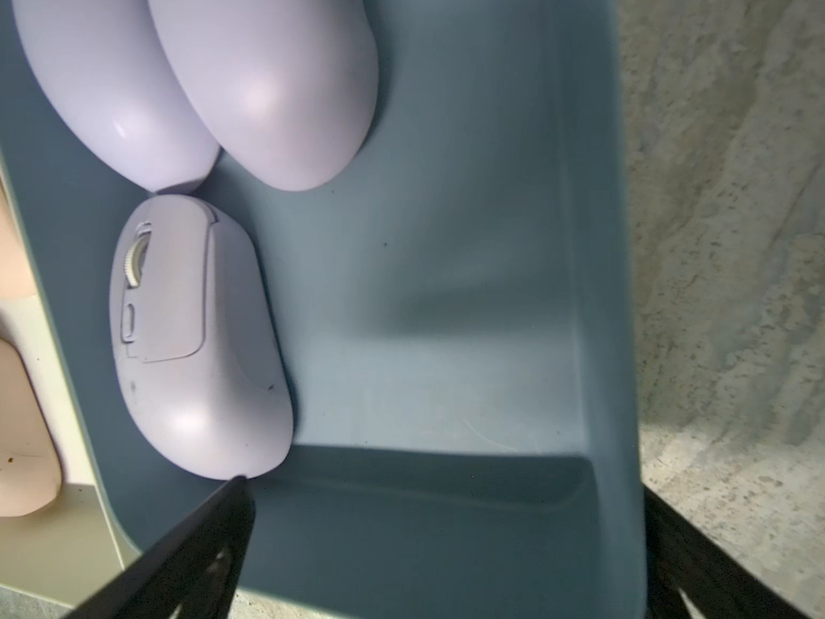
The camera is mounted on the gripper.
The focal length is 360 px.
In this image, is the white mouse located at 200,373 less than 20 cm from the tips of the fingers?
=> Yes
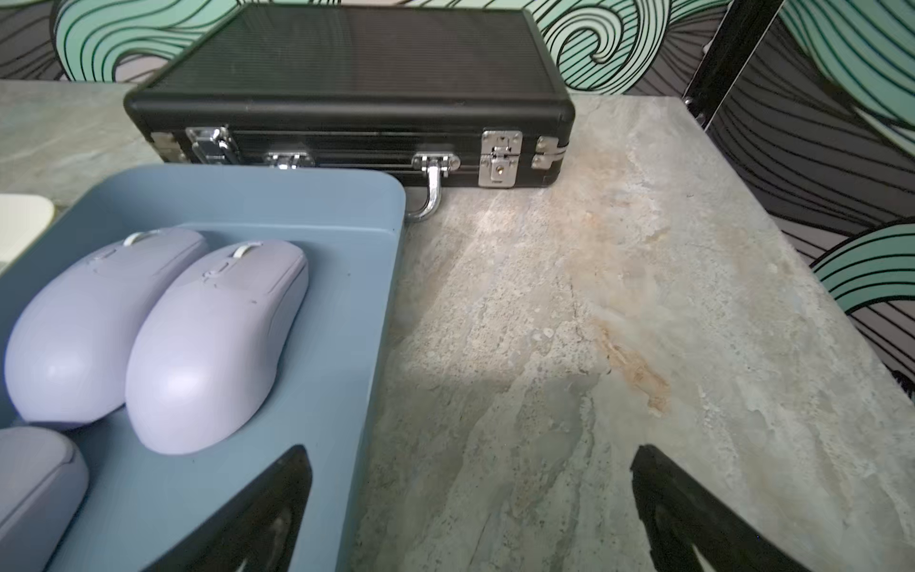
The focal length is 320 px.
In this image, is the blue tray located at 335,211 less than 40 cm from the tips of the fingers?
=> Yes
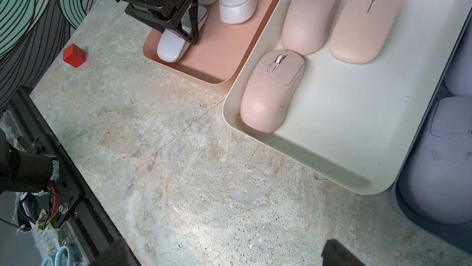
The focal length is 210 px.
In this image, is the white mouse located at 172,48 less than 20 cm from the tips of the fingers?
=> No
